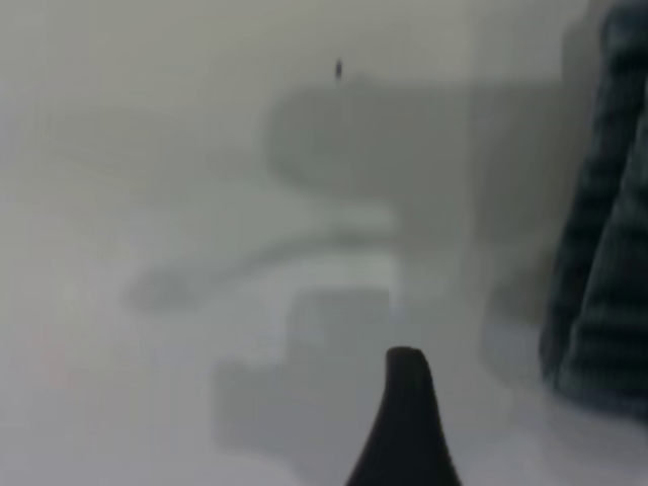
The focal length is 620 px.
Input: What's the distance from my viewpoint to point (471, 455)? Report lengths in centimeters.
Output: 13.5
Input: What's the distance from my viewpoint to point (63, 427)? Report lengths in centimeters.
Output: 14.0
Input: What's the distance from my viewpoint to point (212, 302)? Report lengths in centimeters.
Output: 14.1
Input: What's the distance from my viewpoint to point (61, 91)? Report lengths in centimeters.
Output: 14.7
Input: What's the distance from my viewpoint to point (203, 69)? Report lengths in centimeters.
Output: 14.5
